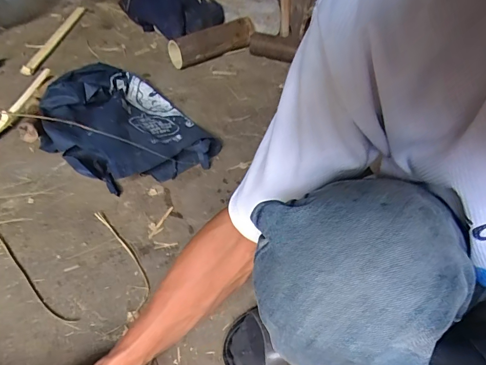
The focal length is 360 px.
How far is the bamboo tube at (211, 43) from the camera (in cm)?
116.8
